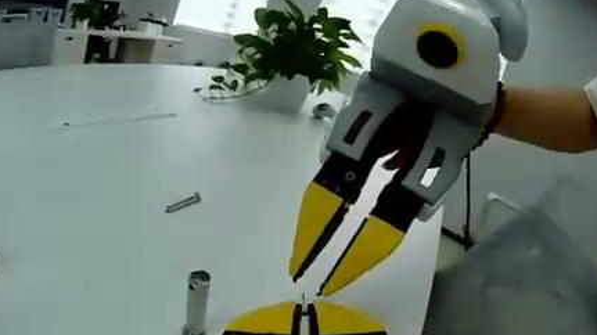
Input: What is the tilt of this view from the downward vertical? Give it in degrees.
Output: 68
